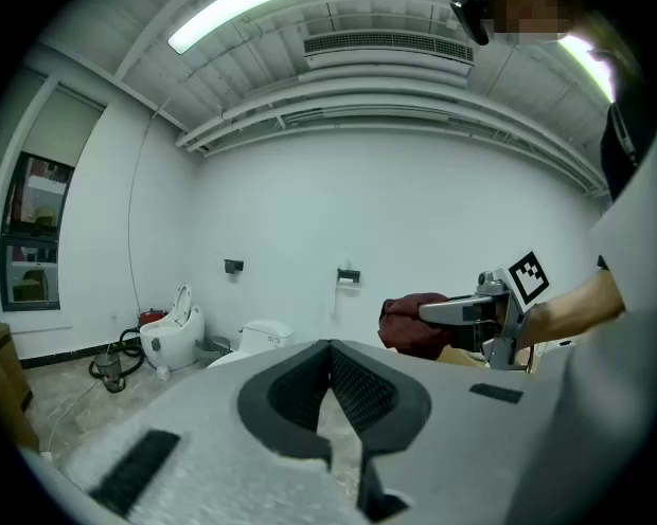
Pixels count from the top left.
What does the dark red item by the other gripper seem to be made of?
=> Fabric
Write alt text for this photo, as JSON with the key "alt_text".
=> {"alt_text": "Fisheye view from a gripper in a white-walled room with toilets along the wall, while another gripper with a square black-and-white marker is by a dark red cloth."}
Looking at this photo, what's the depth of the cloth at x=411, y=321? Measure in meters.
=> ~0.21 metres.
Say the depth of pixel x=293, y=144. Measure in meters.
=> ~1.47 metres.
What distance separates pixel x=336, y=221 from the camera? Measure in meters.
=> ~1.32 metres.
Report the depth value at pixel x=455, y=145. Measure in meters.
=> ~1.12 metres.
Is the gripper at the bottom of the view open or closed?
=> Partly open
